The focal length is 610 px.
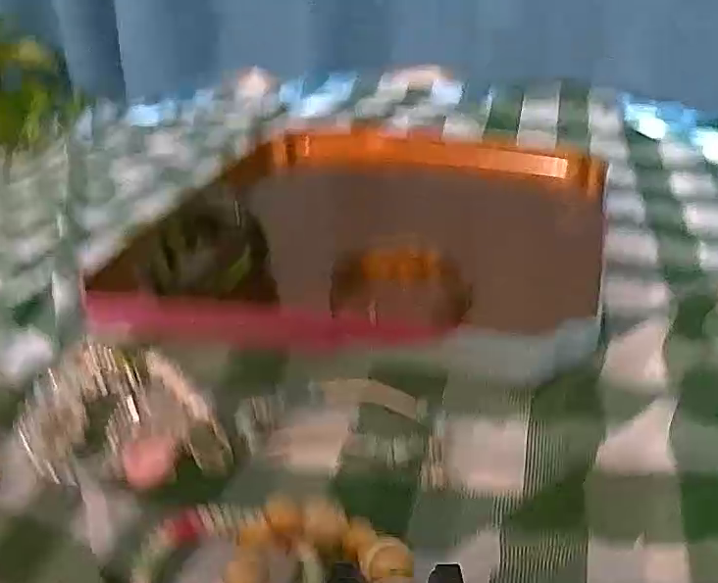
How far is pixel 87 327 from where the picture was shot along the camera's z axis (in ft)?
0.914

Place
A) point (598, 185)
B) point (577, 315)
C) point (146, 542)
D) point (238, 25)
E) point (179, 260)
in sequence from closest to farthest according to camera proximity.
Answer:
point (146, 542), point (577, 315), point (179, 260), point (598, 185), point (238, 25)

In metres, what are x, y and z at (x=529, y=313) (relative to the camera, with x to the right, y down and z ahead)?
(0.074, 0.008, 0.256)

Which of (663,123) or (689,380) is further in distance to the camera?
(663,123)

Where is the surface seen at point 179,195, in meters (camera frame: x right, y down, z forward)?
(-0.125, -0.071, 0.410)

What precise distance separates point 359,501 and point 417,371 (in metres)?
0.060

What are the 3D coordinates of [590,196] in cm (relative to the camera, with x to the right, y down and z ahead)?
(14.9, -6.7, 37.2)

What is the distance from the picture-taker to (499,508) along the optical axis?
0.541 ft

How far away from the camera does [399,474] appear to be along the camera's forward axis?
0.181m

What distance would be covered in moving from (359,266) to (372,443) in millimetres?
114

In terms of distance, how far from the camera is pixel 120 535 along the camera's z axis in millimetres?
170

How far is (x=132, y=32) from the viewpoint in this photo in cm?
64.6

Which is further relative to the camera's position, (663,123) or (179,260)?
(663,123)

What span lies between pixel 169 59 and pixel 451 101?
1.125ft

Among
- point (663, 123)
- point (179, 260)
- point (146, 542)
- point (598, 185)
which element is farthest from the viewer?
point (663, 123)

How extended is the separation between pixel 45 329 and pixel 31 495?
4.59 inches

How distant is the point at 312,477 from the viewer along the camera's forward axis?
0.606ft

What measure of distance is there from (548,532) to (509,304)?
12.7 cm

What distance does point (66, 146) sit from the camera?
64.1 centimetres

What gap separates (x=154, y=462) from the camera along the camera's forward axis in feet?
0.623

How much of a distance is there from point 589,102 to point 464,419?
0.414 metres

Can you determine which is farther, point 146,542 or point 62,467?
point 62,467

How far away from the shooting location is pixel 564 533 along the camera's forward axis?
0.504ft
